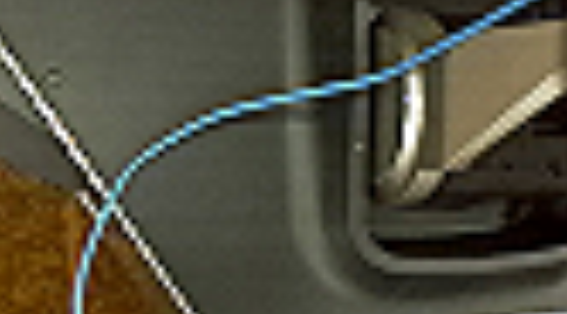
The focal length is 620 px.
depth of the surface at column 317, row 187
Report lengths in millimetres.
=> roughly 408 mm
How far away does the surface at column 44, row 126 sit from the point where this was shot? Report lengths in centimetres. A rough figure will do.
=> roughly 39 cm
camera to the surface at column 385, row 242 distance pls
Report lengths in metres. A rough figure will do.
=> roughly 0.45 m
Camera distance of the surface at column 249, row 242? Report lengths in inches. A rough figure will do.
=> roughly 16 in
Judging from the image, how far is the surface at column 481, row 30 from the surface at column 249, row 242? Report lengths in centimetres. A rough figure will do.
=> roughly 20 cm
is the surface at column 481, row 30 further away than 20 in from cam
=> no
